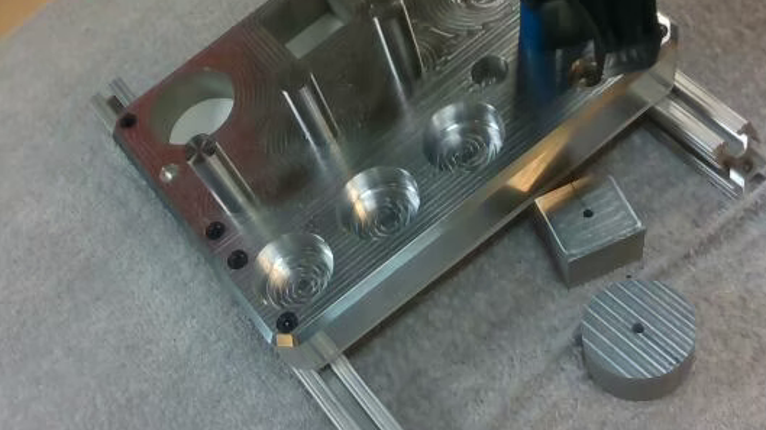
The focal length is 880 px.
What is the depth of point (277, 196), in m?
0.436
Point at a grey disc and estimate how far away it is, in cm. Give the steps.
Location: (639, 325)
Opposite edges: (638, 281), (638, 400)
Span in the image = 400 - 281 = 119 px
Actual span ≈ 5.4 cm
Distance from the camera = focal length * actual span / span in the image = 880 * 5.4 / 119 = 39.9 cm
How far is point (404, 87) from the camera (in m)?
0.445
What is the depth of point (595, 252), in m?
0.417
